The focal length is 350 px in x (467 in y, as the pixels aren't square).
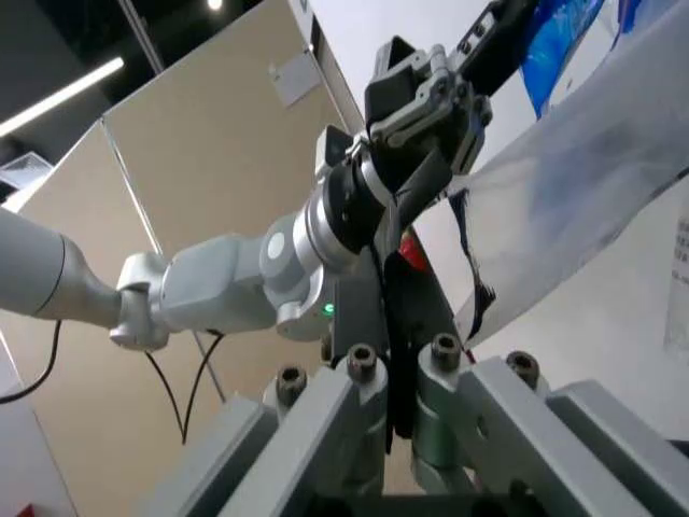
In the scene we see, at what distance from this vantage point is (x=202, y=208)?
2.129m

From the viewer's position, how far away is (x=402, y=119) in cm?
22.7

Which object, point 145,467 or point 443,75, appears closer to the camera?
point 443,75

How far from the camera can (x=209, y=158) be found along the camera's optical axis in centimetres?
213.6

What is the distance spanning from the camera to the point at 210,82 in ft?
7.045

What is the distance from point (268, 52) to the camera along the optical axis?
217.0 centimetres

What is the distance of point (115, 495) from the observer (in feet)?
6.919

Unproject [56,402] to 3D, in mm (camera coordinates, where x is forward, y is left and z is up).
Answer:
(2120, 1739, -647)

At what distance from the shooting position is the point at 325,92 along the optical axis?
2190 millimetres

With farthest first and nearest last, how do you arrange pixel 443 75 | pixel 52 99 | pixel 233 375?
1. pixel 52 99
2. pixel 233 375
3. pixel 443 75

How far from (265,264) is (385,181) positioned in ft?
0.523

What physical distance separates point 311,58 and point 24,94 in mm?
3369

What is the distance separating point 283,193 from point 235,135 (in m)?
0.401

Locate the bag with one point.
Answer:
(602, 162)

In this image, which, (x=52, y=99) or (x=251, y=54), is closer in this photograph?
(x=251, y=54)

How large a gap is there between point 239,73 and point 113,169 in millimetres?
894

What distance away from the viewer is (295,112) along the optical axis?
85.51 inches

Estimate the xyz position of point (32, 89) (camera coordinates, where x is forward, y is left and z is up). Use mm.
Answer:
(3552, 3153, 1320)
